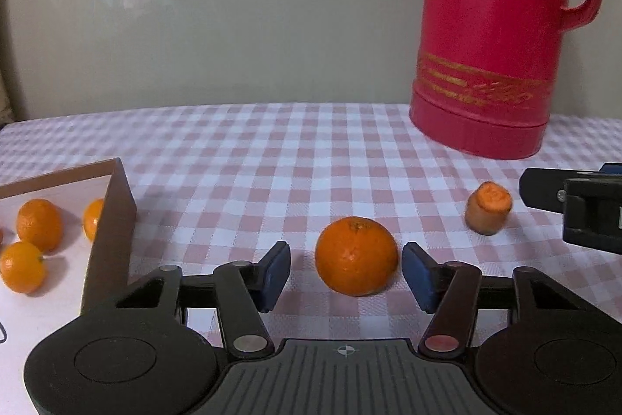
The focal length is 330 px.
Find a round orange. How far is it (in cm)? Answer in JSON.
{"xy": [357, 258], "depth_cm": 14.7}
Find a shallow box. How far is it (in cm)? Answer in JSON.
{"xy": [88, 272], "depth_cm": 10.4}
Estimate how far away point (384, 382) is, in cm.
5.0
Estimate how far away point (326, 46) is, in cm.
37.3
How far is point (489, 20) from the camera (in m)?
0.230
